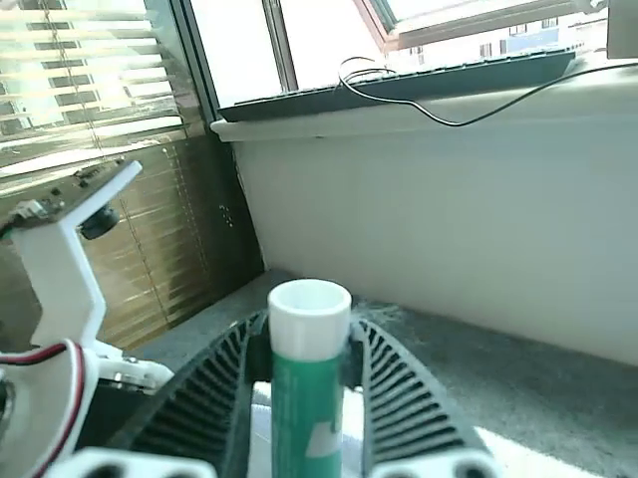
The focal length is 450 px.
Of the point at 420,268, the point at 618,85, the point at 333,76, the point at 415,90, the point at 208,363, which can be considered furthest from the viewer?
the point at 333,76

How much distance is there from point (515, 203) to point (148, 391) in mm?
402

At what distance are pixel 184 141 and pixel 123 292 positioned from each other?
25.4 cm

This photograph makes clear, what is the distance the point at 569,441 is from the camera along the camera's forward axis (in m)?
0.378

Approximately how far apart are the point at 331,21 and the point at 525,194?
0.583 meters

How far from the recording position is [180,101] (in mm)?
708

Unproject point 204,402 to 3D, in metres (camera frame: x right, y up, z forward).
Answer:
(-0.025, -0.033, 0.090)

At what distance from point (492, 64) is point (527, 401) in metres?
0.312

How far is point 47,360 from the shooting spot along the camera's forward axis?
0.470ft

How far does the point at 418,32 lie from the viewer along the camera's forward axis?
0.918 m

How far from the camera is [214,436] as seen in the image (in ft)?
0.272

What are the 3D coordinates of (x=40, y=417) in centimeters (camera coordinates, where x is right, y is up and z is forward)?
(-8.7, -5.4, 13.5)

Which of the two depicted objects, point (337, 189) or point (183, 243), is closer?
point (337, 189)

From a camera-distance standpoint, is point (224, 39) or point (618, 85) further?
point (224, 39)

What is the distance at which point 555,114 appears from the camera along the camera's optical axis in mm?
370

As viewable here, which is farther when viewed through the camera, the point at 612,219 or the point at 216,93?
the point at 216,93

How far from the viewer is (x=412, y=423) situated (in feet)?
0.282

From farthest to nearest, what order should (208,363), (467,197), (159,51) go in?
(159,51) > (467,197) > (208,363)

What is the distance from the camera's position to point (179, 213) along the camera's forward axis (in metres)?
0.732

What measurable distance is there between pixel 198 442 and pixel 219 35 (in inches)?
28.50

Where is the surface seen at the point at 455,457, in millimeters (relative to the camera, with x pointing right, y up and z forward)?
(21, -37, 77)

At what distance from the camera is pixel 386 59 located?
980mm

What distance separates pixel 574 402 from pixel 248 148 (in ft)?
1.800
